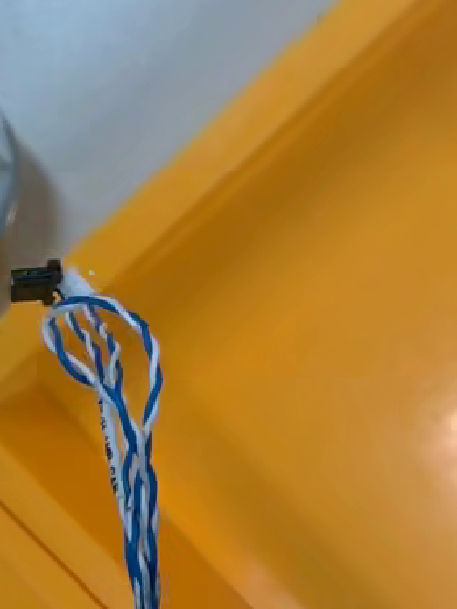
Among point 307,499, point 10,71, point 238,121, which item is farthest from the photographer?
point 307,499

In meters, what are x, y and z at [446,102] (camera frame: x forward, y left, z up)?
(0.278, -0.087, 0.080)

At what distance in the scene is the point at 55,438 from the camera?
25.7 centimetres

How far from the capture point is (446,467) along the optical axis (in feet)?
0.960

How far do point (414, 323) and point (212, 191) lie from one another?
0.396 feet

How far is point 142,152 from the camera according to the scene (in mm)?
276

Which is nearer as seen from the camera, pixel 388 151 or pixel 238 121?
pixel 238 121

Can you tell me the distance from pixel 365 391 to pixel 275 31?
0.155 metres

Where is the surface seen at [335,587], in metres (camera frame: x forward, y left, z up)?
(0.295, -0.051, -0.134)

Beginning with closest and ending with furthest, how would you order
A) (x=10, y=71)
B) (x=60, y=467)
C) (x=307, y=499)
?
1. (x=60, y=467)
2. (x=10, y=71)
3. (x=307, y=499)

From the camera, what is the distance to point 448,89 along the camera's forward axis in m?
0.277

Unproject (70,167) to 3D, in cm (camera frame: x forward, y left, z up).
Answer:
(27.4, 6.8, 5.8)

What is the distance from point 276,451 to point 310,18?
0.181m

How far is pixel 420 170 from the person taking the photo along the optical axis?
280 mm

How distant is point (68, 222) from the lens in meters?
0.276

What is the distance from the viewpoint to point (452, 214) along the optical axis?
0.282 metres

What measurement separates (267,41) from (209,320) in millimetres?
116

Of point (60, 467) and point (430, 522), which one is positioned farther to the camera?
point (430, 522)

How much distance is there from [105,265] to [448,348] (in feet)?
0.519

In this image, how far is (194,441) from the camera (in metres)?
0.285

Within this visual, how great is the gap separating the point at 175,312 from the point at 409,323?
0.101 metres

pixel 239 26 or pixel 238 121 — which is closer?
pixel 238 121

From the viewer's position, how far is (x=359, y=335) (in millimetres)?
285
